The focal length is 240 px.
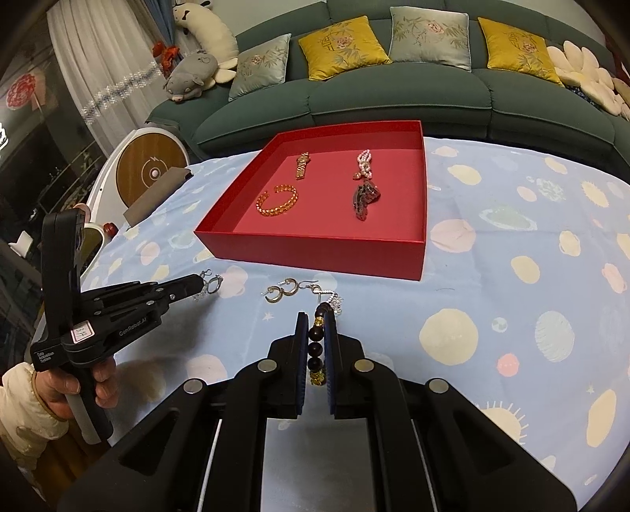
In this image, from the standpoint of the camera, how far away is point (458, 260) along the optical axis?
19.3 centimetres

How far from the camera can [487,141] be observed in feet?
2.364

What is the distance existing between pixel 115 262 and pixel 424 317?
56.4 cm

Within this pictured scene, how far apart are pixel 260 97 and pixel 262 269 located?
1088 millimetres

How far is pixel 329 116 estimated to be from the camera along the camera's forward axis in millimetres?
826

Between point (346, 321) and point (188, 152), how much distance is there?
1441mm

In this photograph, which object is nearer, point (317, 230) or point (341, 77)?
point (317, 230)

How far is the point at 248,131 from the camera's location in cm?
97.6

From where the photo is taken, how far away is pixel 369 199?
26.7 cm

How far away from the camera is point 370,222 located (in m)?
0.252

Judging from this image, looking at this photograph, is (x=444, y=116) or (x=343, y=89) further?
(x=343, y=89)

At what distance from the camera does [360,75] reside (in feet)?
2.586

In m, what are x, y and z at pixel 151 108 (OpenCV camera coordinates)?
(-1.094, -0.976, 1.112)

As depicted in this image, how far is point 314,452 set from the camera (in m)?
0.129

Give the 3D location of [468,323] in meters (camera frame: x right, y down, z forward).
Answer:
(0.119, 0.053, 0.156)

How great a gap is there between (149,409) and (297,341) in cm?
22.9

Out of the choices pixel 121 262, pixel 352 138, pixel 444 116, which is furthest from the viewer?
pixel 444 116
